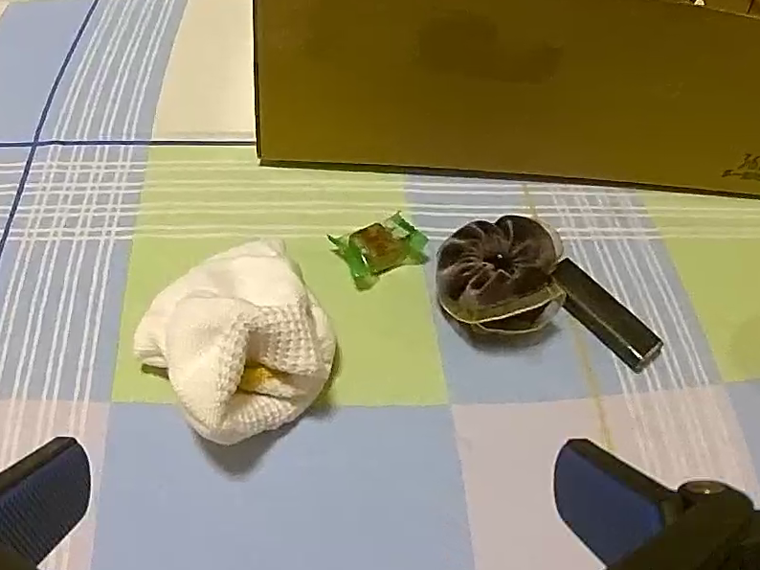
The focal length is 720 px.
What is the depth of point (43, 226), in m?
0.364
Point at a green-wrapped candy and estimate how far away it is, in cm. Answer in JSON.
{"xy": [379, 255], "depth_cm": 34.6}
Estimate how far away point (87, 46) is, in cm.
46.7
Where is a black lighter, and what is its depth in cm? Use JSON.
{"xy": [616, 320], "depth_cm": 33.1}
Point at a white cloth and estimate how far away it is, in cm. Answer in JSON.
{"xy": [238, 339], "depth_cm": 26.1}
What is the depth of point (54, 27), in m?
0.483
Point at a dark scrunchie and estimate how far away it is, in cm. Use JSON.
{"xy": [499, 282], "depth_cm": 30.9}
